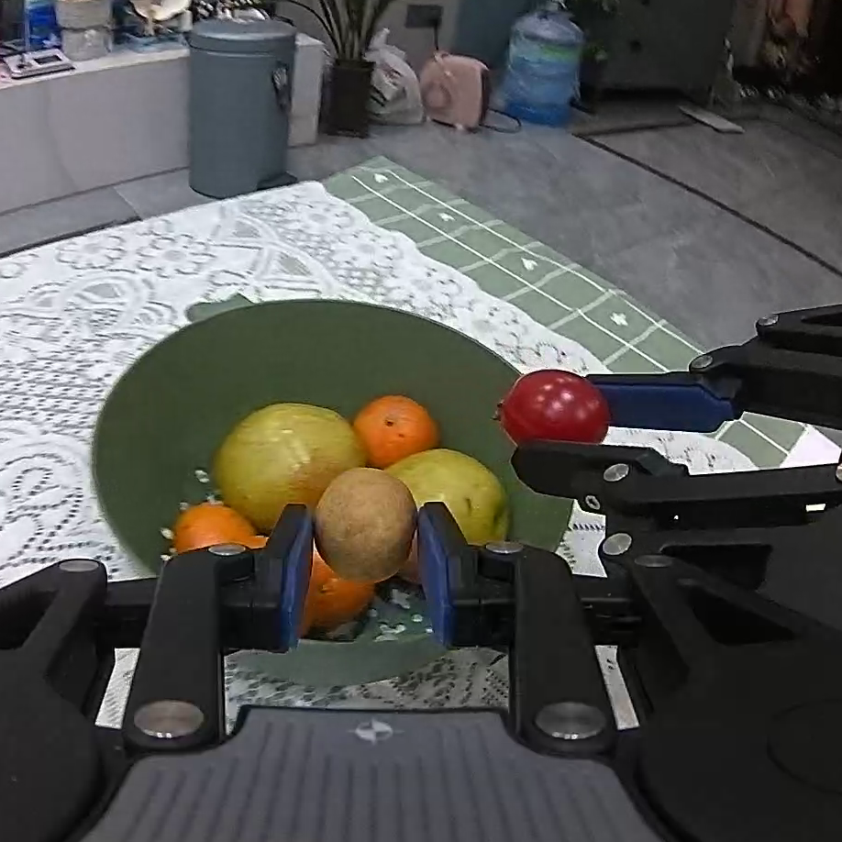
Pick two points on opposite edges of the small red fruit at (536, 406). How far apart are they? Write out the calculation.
Actual size ≈ 3.5 cm
Endpoints: (498, 407), (607, 406)
Size in pixels = sqrt((607 - 498)^2 + (407 - 406)^2) = 109 px
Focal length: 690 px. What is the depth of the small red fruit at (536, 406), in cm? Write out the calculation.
Depth = focal length * actual size / size in pixels = 690 * 3.5 / 109 = 22.2 cm
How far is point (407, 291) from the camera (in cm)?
51.5
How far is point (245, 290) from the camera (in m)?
0.49
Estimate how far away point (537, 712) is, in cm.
6.2
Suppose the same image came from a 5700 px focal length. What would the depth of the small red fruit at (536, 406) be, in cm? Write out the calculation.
Depth = focal length * actual size / size in pixels = 5700 * 3.5 / 109 = 183.0 cm
